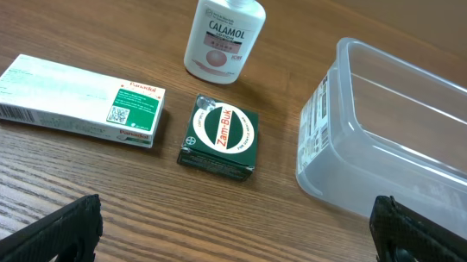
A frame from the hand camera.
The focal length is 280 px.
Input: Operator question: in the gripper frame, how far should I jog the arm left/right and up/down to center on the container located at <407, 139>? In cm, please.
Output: In the gripper frame, pointing the fingers straight at the container located at <407, 139> calls for a shift of 20.5 cm to the right and 10.7 cm down.
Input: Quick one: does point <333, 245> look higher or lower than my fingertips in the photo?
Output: In the photo, point <333, 245> appears lower than the fingertips.
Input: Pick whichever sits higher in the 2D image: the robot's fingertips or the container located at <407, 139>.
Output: In the 2D image, the container located at <407, 139> appears higher than the robot's fingertips.
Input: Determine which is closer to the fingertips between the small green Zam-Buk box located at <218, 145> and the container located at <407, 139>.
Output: Between the container located at <407, 139> and the small green Zam-Buk box, the end-of-arm tool is nearest to the small green Zam-Buk box.
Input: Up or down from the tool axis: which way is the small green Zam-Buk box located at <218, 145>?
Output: To aim directly at the small green Zam-Buk box located at <218, 145>, the end effector must shift, in its own frame, down.
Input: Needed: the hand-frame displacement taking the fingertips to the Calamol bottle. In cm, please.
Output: Measured from the fingertips in the gripper frame, the Calamol bottle lies 0.6 cm to the left, 3.9 cm up and 18.5 cm forward.
